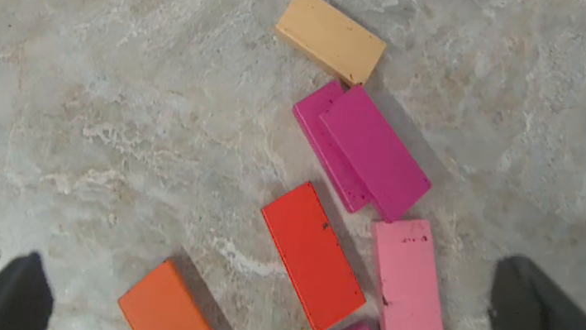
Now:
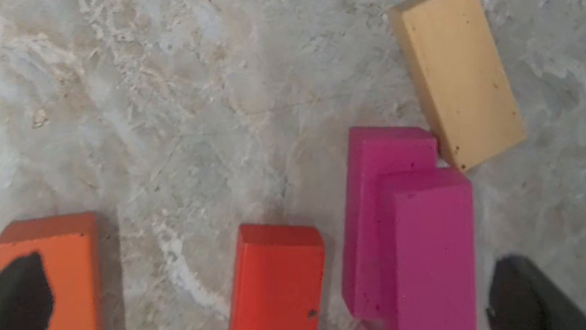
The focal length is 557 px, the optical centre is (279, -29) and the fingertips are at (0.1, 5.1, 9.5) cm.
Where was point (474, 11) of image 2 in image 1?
[312, 0]
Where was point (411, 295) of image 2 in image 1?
[364, 166]
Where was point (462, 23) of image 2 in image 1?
[308, 9]
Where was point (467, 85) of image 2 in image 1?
[330, 37]
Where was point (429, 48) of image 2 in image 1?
[298, 33]
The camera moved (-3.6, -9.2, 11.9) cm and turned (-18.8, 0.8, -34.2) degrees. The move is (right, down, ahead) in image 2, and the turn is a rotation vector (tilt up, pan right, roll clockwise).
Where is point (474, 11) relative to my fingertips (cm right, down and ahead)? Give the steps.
Match in image 1: (312, 0)
Lens distortion: small
Without the rotation = (312, 0) rotated by (18.8, -0.8, 34.2) degrees = (337, -164)
Parallax in y = -164 - 11 = -175 px
Pixels from centre = -164 - (-29) = -135 px
Depth = (focal length * move down - pixels from centre * move ahead) / parallax = (557 * (-9.2) - (-135) * 11.9) / (-175) = (-5124.4 - (-1606.5)) / (-175) = -3517.9 / (-175) = 20.1 cm
Right of the camera = (x - centre x) * depth / focal length = (474 - 279) * 20.1 / 557 = 7.0 cm
Down from the camera = (y - centre y) * depth / focal length = (11 - (-29)) * 20.1 / 557 = 1.4 cm
From the fingertips = (right, down, depth) - fingertips = (7.0, 1.4, 20.1) - (0.1, 5.1, 9.5) = (6.9, -3.7, 10.6) cm
Would closing now pinch that exact spot? no
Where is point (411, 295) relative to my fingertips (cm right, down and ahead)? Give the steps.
Match in image 1: (364, 166)
Lens distortion: small
Without the rotation = (364, 166) rotated by (18.8, -0.8, 34.2) degrees = (286, -4)
Parallax in y = -4 - 295 = -299 px
Pixels from centre = -4 - (-29) = 25 px
Depth = (focal length * move down - pixels from centre * move ahead) / parallax = (557 * (-9.2) - 25 * 11.9) / (-299) = (-5124.4 - 297.5) / (-299) = -5421.9 / (-299) = 18.1 cm
Right of the camera ~ 4.3 cm
Down from the camera ~ 9.8 cm
From the fingertips = (right, down, depth) - fingertips = (4.3, 9.8, 18.1) - (0.1, 5.1, 9.5) = (4.2, 4.7, 8.6) cm
Would closing now pinch that exact spot? no
